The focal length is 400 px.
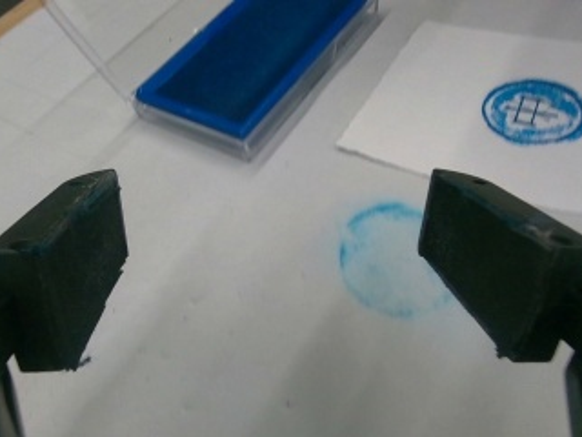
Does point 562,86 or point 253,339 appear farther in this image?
point 562,86

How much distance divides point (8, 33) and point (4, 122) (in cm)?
14.2

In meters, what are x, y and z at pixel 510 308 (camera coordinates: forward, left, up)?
(0.081, -0.042, -0.018)

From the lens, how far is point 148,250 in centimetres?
17.8

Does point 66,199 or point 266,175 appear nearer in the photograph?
point 66,199

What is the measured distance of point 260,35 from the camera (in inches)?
9.28

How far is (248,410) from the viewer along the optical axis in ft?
0.443

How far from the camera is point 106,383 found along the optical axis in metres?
0.146

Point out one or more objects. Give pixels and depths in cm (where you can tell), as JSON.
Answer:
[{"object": "faint blue ring", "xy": [390, 261]}, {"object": "white paper", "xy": [450, 90], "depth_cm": 20.4}]

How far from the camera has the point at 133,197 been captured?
0.198 metres

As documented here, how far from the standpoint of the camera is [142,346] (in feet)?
0.500

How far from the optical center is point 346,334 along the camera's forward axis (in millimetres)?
145

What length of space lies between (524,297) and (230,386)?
0.332 feet

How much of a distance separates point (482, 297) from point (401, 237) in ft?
0.251

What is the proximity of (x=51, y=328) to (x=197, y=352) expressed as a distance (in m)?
0.091

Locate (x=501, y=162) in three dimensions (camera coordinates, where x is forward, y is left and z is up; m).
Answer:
(0.176, -0.088, 0.024)

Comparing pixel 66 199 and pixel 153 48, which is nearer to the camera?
pixel 66 199

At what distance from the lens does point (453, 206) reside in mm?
95
